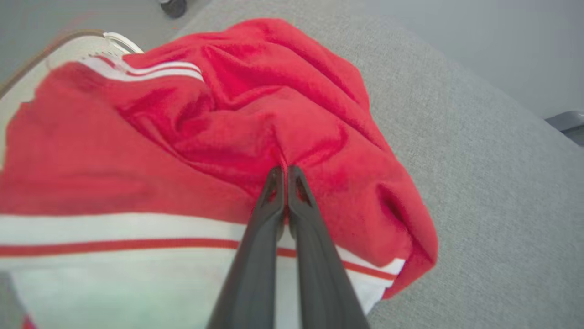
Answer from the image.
The range from the camera to the surface at x=434, y=137 is 19 centimeters.
The depth of the surface at x=377, y=29 is 22 centimeters.
Along the camera's viewing axis, the surface at x=427, y=152 is 18 centimeters out.
Along the camera's viewing axis, the surface at x=424, y=159 is 18 centimeters out.
The distance of the surface at x=427, y=152 from the surface at x=377, y=29 is about 13 centimeters.
